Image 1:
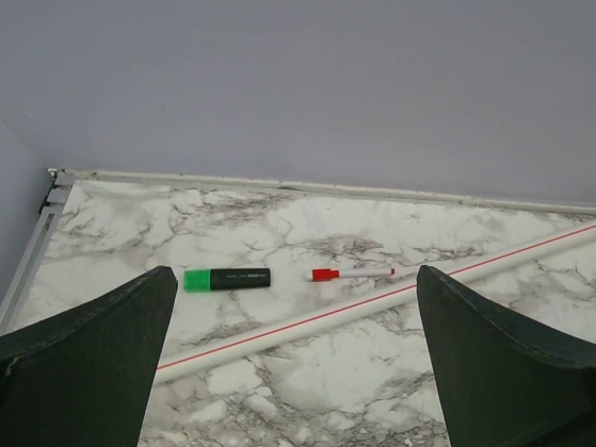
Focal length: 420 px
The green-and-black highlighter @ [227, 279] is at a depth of 51.2 cm.
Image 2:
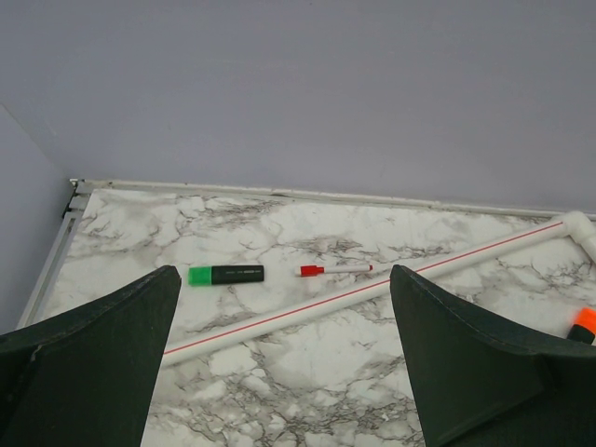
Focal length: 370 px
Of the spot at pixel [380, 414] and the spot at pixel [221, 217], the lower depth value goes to the spot at pixel [380, 414].
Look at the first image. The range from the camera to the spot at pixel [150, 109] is 50.7 cm.
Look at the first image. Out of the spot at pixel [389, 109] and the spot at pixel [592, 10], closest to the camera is the spot at pixel [592, 10].
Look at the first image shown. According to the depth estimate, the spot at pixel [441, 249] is 54.8 cm from the camera.
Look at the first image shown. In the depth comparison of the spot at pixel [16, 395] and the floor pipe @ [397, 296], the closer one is the spot at pixel [16, 395].
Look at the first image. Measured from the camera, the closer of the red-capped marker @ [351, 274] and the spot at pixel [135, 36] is the spot at pixel [135, 36].
